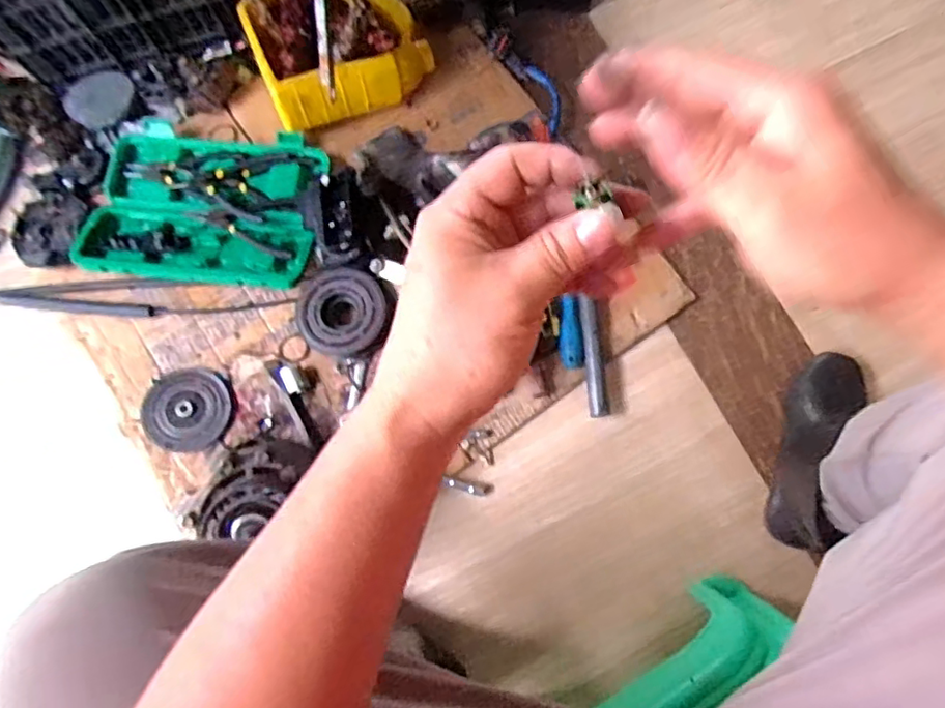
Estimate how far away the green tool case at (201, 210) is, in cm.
82.9
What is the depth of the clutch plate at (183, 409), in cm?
77.1
